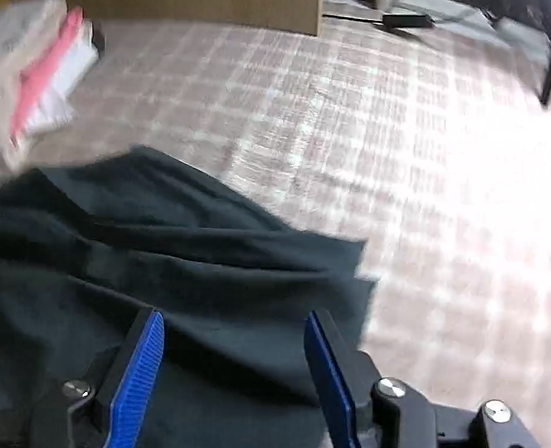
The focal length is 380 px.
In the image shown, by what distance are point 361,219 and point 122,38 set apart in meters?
0.434

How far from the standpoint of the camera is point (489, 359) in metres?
0.255

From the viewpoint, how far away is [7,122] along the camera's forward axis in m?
0.290

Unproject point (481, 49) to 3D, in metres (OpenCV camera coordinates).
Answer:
(0.326, -0.264, 0.470)

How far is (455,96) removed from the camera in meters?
0.411

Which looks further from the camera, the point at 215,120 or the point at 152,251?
the point at 215,120

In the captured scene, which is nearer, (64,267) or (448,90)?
(64,267)

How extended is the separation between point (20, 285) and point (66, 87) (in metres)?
0.251

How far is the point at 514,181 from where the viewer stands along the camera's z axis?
1.124ft

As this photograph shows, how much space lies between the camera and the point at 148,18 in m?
0.489

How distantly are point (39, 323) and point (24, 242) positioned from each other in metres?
0.067

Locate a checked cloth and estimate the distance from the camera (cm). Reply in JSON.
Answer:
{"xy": [414, 178], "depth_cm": 34.8}

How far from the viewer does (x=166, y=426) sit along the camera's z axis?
20.9 cm

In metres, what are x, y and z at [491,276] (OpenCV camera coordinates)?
(0.193, 0.046, 0.292)

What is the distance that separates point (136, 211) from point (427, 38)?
0.478m

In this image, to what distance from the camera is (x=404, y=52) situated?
0.458 meters

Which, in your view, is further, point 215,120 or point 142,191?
point 215,120

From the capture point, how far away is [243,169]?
0.356 m
